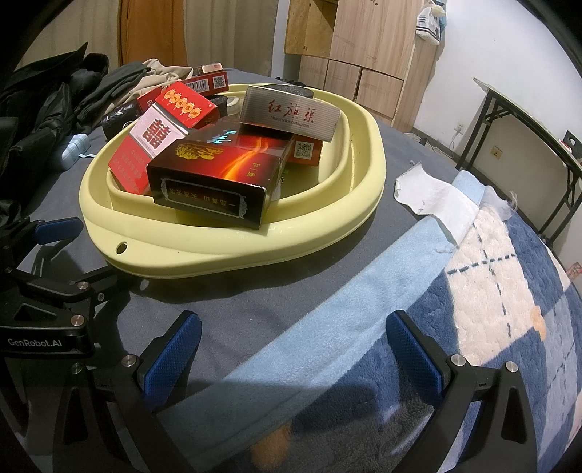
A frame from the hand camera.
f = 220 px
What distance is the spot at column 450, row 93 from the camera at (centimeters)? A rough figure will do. Around 108 cm.
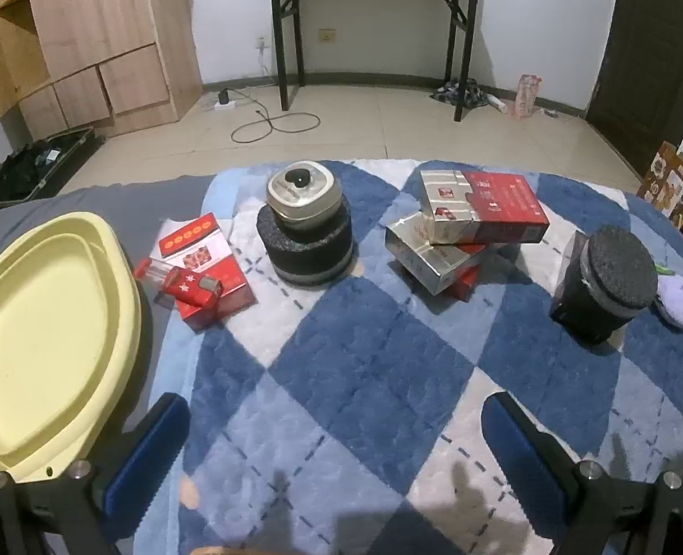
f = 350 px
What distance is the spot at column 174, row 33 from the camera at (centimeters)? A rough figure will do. Around 124 cm.
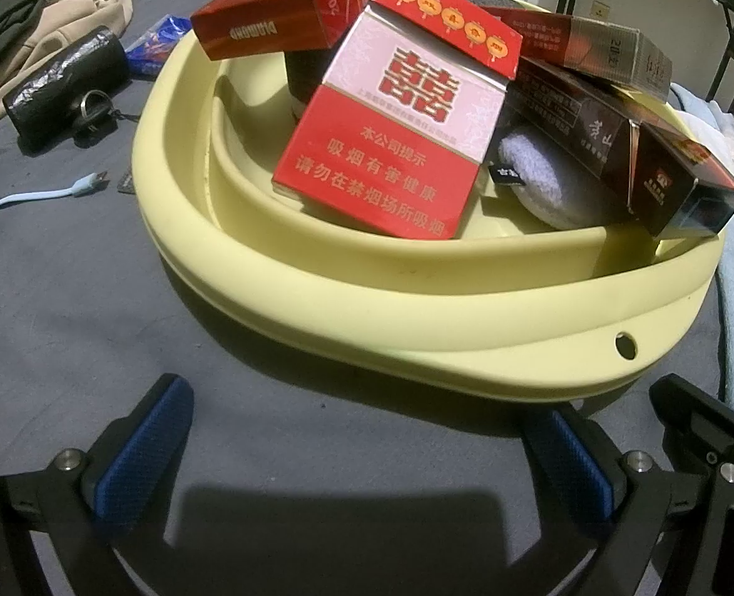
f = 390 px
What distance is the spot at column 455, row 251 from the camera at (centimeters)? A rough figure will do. Around 10 cm.
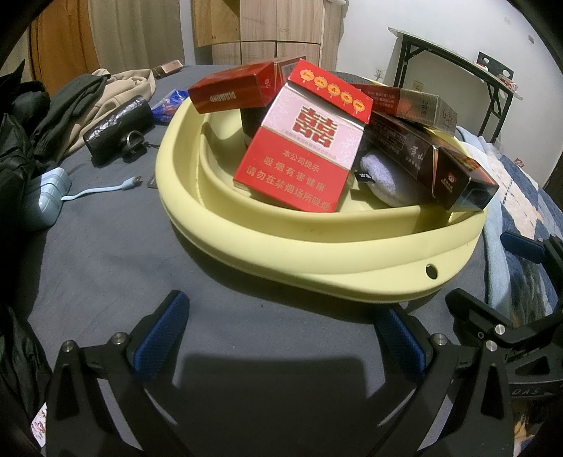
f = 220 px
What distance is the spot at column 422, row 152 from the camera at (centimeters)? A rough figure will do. Around 9 cm.
